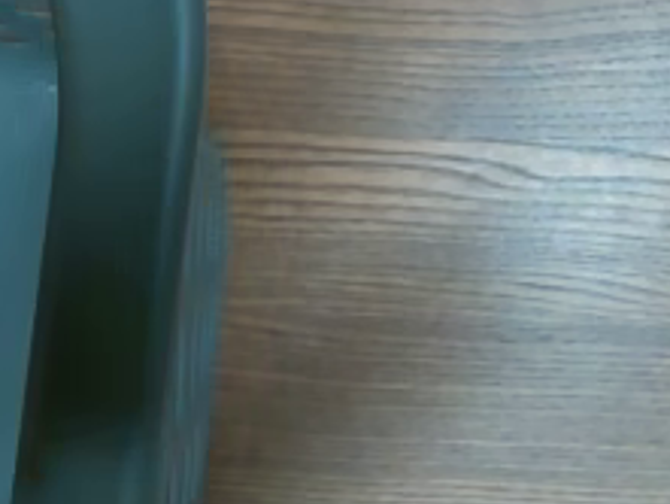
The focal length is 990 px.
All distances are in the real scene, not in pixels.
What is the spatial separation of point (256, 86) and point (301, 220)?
0.06 metres

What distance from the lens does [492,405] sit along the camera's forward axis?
395 mm

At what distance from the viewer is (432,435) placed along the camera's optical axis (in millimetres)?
398

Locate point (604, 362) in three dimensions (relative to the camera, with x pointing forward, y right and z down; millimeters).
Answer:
(390, 110, 45)

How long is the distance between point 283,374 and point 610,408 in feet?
0.43

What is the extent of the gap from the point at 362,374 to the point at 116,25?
294mm

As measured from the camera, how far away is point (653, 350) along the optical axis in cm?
38.8

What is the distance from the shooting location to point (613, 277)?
388 millimetres

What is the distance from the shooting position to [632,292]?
38.8 centimetres

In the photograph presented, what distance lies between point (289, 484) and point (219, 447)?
0.102 ft

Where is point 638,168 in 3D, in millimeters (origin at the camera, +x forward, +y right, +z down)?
(385, 123, -34)

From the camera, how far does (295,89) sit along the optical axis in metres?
0.40

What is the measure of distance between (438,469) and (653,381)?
94mm

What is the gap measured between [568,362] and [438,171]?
0.09 m

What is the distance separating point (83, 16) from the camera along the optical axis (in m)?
0.12

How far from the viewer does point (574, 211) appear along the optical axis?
0.39 m

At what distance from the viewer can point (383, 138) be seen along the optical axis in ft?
1.29

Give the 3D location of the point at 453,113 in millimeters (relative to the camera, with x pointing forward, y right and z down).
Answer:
(390, 48, -55)
